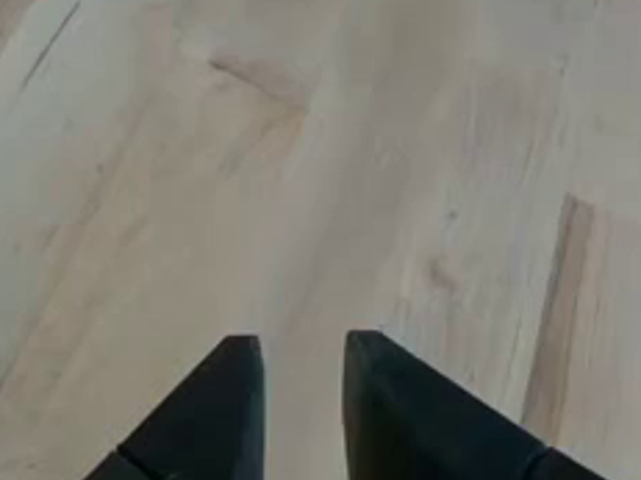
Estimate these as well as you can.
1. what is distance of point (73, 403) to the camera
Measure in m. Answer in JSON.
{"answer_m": 0.218}
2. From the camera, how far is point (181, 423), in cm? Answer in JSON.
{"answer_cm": 7.9}
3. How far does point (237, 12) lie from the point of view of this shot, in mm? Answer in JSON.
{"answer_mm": 290}
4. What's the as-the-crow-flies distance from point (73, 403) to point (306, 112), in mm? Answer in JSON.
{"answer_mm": 116}
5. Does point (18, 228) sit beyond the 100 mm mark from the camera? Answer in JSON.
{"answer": true}
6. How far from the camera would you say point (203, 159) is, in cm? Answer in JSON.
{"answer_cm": 26.2}
